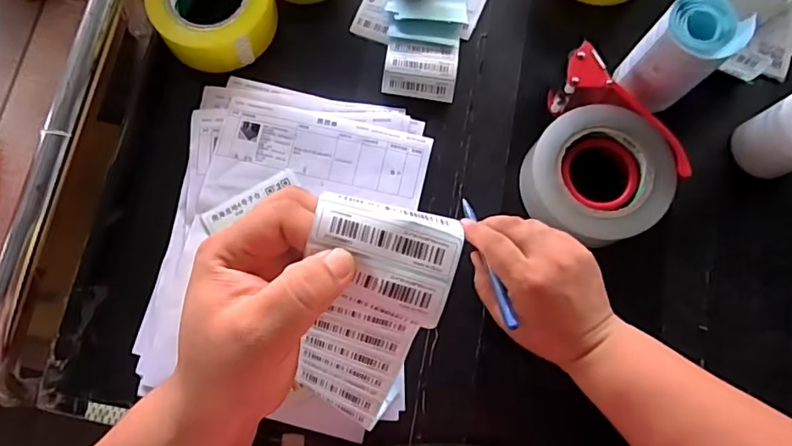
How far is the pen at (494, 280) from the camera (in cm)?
42.2
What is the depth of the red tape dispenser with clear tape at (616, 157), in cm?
47.9
